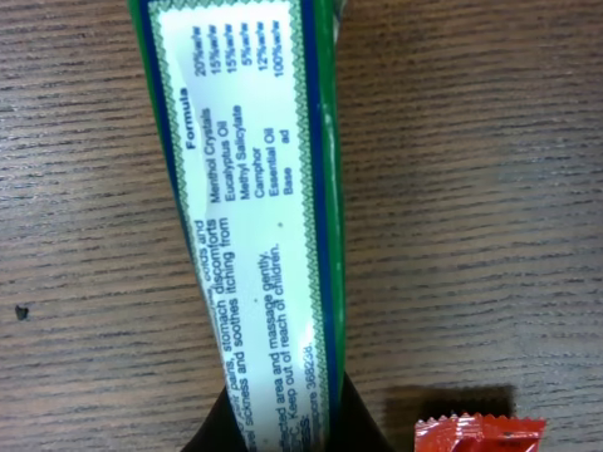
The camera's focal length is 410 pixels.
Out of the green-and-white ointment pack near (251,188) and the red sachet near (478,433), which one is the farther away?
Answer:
the red sachet
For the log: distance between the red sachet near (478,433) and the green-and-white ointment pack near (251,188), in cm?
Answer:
about 8.9cm
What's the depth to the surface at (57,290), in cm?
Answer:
about 9.4cm
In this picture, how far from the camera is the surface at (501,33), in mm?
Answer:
about 88mm
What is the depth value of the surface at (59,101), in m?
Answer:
about 0.085m
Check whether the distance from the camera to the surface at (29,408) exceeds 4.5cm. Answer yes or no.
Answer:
yes
